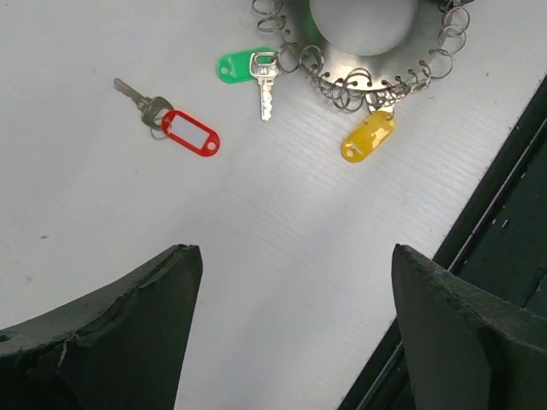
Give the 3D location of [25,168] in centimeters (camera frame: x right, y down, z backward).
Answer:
(-19.4, -2.9, -35.8)

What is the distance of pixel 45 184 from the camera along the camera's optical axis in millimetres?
359

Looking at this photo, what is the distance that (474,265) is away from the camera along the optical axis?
0.356 metres

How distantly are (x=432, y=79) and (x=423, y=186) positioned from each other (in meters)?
0.085

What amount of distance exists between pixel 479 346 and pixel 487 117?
31.9 cm

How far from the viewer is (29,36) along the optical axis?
0.352 metres

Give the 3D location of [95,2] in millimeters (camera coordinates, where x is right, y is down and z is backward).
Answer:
(-138, -157, -350)

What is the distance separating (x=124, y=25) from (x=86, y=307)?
1.027ft

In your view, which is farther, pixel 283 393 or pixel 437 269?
pixel 283 393

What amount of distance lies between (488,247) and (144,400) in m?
0.326

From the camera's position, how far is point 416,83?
34.8 cm

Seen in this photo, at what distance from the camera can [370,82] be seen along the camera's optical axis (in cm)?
34.8

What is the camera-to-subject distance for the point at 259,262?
0.358 meters

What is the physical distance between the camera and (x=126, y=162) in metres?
0.356

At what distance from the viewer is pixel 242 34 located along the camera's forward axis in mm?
349

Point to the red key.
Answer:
[187,133]

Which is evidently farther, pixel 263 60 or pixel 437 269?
pixel 263 60

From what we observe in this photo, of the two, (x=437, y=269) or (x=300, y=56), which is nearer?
(x=437, y=269)
